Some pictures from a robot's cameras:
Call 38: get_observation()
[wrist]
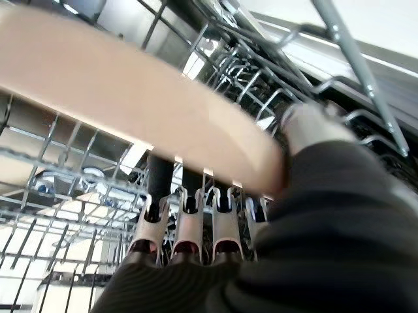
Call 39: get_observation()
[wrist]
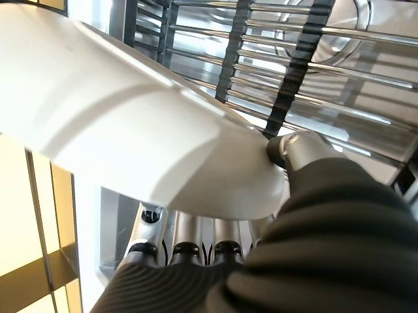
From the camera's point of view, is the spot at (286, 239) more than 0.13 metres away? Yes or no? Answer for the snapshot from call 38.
No

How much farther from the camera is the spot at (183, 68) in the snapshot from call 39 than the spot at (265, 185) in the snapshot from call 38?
0.207 metres

